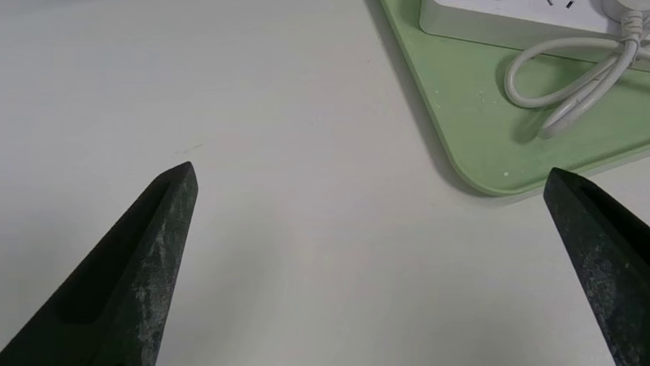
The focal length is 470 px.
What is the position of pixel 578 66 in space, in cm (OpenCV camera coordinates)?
(17.4, -7.9, 31.9)

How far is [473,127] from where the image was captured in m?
0.302

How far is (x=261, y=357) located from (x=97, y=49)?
22.3 cm

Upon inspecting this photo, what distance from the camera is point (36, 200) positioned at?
0.914 feet

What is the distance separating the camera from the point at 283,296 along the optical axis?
26.7 centimetres

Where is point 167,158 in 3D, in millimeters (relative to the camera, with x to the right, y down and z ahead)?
(-96, -15, 290)

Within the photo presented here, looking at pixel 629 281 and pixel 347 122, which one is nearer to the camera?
pixel 629 281

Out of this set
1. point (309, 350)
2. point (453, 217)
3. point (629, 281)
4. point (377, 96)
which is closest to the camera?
point (629, 281)

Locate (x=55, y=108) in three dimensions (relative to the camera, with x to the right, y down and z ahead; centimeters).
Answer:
(-16.9, -4.6, 29.7)

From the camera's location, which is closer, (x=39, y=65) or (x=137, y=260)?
(x=137, y=260)

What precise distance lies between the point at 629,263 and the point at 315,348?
0.199 metres

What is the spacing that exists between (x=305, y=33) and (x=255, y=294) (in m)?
0.175

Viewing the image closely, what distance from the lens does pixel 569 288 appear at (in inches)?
10.84

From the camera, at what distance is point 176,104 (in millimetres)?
301

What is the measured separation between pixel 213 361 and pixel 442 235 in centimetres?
15.0

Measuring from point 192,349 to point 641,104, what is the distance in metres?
0.326

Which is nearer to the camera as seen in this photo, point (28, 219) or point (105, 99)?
point (28, 219)

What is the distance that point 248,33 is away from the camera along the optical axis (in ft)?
1.047

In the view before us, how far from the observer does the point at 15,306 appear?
0.854ft

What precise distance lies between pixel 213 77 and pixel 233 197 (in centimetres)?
8.2

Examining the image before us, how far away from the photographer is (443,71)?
313 mm

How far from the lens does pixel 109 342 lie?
0.073 metres

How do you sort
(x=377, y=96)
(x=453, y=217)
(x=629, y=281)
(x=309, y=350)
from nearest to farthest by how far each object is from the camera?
(x=629, y=281), (x=309, y=350), (x=453, y=217), (x=377, y=96)
